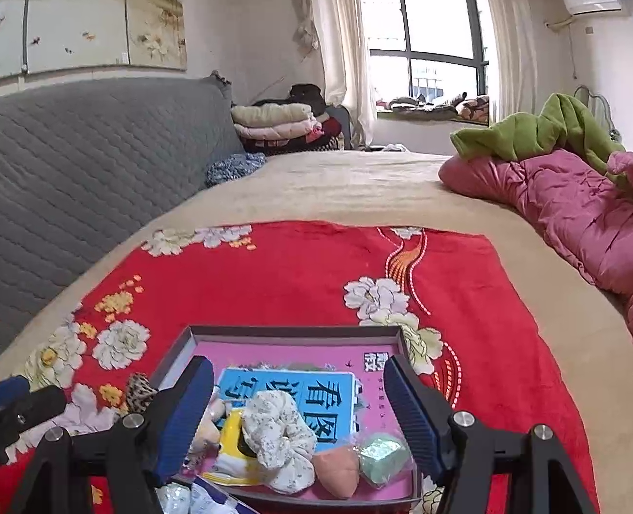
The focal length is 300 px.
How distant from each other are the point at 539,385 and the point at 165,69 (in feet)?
6.397

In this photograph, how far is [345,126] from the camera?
2389mm

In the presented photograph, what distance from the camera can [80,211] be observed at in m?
0.623

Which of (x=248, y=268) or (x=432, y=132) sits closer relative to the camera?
(x=248, y=268)

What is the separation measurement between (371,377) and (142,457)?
306mm

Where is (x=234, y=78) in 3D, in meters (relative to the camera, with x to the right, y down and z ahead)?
(-0.646, -1.493, 2.072)

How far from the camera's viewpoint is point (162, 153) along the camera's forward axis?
1.010 m

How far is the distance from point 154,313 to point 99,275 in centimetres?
29.7

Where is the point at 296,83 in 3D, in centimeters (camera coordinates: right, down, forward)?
(-16.0, -160.2, 240.2)

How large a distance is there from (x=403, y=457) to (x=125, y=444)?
0.725ft

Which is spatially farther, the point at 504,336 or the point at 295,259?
the point at 295,259

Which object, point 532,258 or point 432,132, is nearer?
point 532,258

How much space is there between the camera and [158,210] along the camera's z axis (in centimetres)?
97.3

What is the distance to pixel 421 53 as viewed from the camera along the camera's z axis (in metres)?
2.678

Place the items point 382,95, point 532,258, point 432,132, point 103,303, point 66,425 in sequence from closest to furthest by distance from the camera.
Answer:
point 66,425 → point 103,303 → point 532,258 → point 432,132 → point 382,95

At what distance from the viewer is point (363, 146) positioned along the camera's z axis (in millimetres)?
2334

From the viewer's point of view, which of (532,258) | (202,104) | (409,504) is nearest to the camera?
(409,504)

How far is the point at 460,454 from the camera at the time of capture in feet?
0.197

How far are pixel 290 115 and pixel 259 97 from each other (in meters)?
0.886

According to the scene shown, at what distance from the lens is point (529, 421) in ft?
0.752

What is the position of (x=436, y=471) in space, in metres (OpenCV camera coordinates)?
(0.033, 0.056, 0.059)

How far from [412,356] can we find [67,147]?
37.29 inches

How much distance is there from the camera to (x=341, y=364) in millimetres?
350
